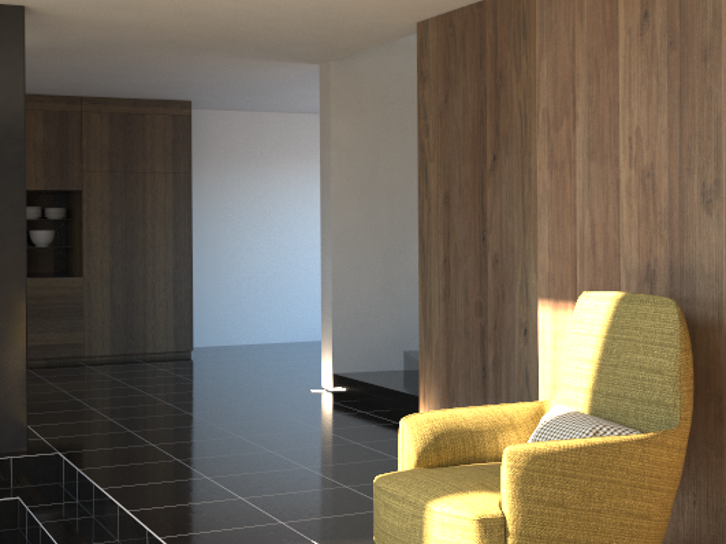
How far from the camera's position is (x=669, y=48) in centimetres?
437

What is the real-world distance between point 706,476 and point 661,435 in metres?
0.49

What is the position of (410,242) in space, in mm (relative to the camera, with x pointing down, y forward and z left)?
(-246, 10059, -399)

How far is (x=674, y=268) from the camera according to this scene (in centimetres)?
438

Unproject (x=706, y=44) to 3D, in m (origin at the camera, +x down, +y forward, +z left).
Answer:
(-0.80, 4.18, -1.20)

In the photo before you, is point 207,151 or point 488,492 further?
point 207,151

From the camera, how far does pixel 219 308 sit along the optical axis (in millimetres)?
13946

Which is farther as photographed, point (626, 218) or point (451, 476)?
point (626, 218)

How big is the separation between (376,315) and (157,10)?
11.4 ft

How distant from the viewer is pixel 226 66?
33.2 feet

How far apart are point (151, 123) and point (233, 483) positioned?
692 centimetres

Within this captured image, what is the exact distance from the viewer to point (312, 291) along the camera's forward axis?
567 inches

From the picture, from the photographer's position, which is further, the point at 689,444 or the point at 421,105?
the point at 421,105

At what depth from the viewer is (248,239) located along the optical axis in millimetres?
14058

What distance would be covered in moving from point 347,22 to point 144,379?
172 inches

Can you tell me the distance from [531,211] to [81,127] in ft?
22.6

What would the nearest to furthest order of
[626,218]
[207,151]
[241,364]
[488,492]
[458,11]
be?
[488,492], [626,218], [458,11], [241,364], [207,151]

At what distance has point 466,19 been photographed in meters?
7.35

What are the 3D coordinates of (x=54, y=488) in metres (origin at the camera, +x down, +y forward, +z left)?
(1.27, 7.24, 1.81)

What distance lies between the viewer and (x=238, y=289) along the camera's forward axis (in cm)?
1403

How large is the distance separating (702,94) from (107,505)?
3657 mm

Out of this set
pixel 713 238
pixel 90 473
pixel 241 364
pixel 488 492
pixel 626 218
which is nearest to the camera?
pixel 488 492

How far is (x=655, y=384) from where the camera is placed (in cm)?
404
